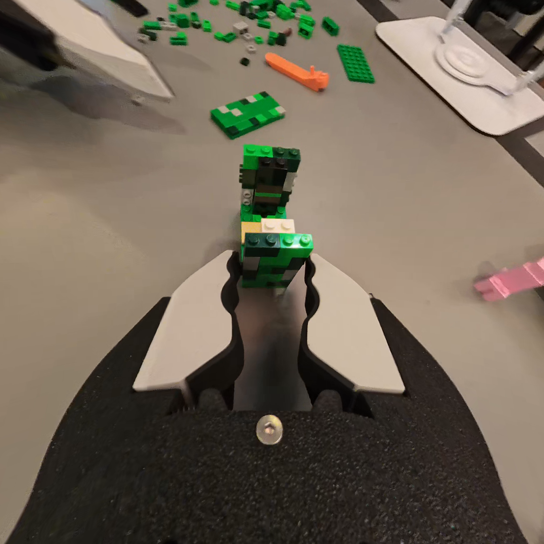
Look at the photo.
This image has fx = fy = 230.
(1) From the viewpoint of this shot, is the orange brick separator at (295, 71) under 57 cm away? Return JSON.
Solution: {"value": true}
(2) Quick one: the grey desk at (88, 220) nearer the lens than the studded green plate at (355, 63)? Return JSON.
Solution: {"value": true}
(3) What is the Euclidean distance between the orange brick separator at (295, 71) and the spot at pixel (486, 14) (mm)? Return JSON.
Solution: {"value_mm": 3946}
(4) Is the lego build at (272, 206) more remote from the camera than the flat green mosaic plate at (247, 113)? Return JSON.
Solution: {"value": false}
